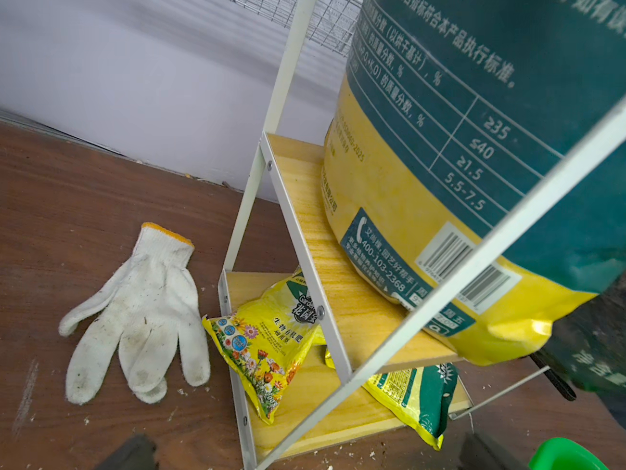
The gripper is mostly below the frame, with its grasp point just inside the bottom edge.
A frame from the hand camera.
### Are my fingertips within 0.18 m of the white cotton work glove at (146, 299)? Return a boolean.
false

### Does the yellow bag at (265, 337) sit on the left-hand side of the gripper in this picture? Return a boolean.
true

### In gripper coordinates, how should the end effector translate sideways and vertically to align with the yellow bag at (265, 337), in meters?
left by 0.037 m, then down by 0.115 m

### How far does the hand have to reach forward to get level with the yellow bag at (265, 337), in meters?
0.194 m

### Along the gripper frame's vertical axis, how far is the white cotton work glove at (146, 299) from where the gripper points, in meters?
down by 0.096 m

